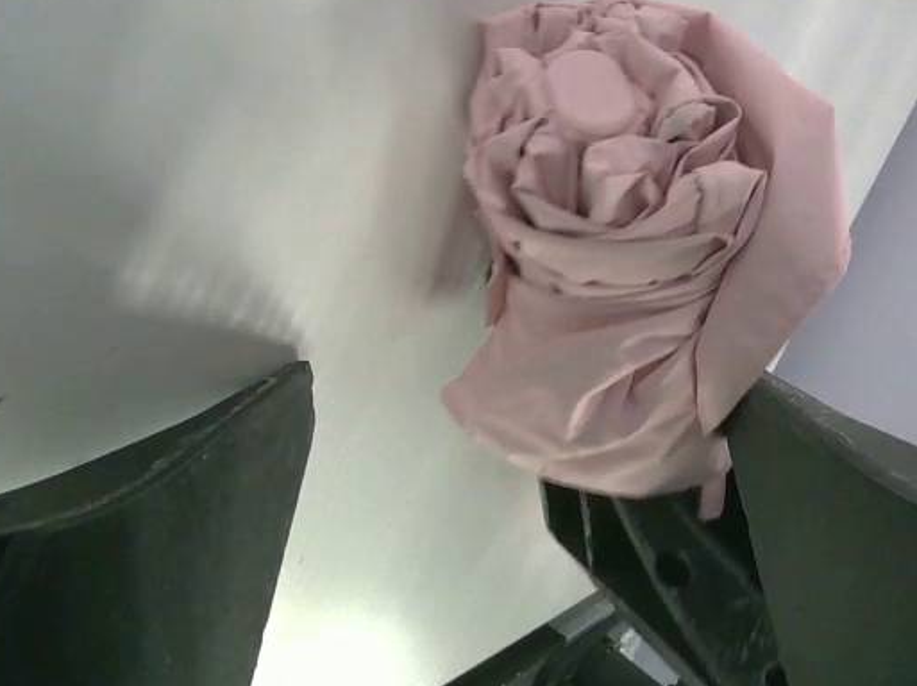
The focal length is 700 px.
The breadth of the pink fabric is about 2.6 inches.
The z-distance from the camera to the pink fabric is 4.8 inches.
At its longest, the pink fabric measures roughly 4.3 inches.
